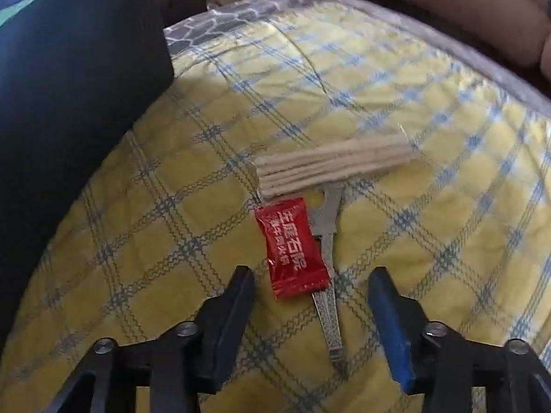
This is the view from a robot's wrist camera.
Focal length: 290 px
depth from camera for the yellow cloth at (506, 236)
14.0cm
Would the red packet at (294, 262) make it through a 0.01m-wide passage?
nope
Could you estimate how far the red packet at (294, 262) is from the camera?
12.7cm
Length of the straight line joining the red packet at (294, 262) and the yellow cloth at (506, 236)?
12.2cm
